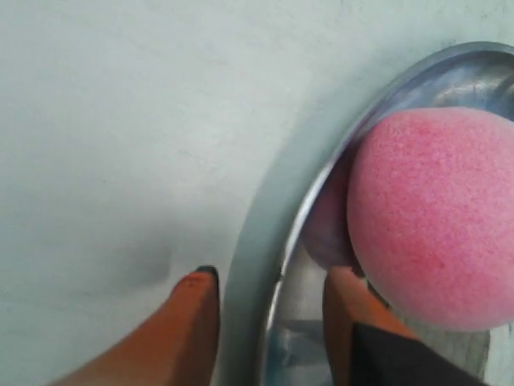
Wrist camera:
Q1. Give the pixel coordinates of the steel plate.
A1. x=293, y=358

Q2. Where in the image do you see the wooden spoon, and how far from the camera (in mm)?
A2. I can't tell, because I don't see any wooden spoon.

